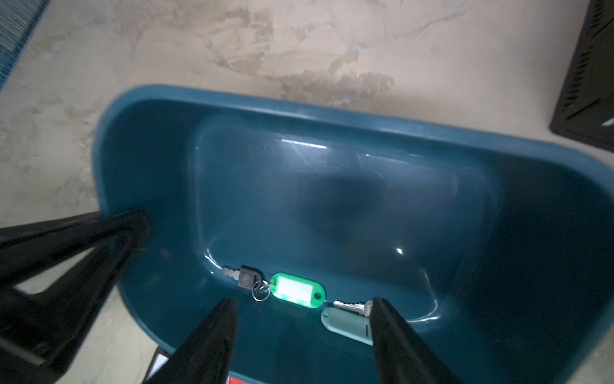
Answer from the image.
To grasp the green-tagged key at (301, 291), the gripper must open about 2.1 cm.
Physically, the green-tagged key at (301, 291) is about 4.9 cm in length.
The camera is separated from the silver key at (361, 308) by 17.7 cm.
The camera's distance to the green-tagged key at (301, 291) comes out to 18.1 cm.
